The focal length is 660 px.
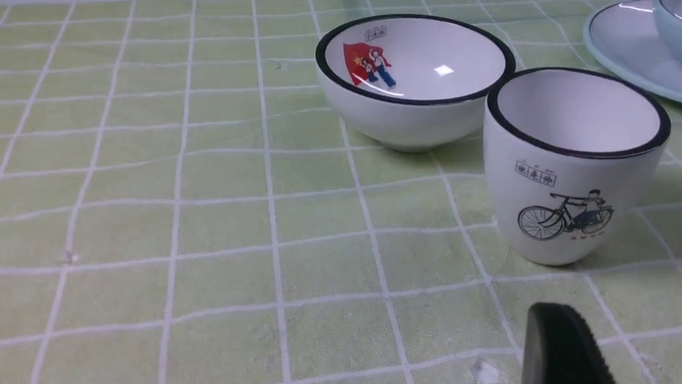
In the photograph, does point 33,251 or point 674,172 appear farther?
point 674,172

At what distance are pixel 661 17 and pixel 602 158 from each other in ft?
0.783

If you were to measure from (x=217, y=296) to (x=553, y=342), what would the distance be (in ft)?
0.726

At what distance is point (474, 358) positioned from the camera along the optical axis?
0.269m

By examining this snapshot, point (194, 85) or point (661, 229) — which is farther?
point (194, 85)

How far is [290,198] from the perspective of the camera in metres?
0.354

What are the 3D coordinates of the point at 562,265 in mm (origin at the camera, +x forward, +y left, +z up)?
(310, -106, -35)

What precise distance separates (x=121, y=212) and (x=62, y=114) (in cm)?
11.3

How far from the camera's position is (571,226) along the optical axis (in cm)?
27.8

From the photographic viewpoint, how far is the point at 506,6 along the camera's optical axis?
549mm

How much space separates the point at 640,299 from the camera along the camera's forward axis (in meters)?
0.291

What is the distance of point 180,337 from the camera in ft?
0.927

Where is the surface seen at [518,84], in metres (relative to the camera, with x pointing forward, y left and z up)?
(0.303, -0.083, 0.050)

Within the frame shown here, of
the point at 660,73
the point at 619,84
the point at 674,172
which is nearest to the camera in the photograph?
the point at 619,84

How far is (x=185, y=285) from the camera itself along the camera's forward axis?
306mm

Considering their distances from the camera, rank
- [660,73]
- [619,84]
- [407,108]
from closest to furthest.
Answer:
[619,84], [407,108], [660,73]

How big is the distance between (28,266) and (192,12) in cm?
28.7

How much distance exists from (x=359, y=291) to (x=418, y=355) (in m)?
0.044

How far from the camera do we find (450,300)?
11.56 inches

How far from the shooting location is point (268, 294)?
0.300 m

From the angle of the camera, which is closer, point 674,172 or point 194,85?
point 674,172

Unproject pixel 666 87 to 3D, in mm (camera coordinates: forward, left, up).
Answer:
(426, -217, 70)

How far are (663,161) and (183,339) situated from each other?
28.1 cm
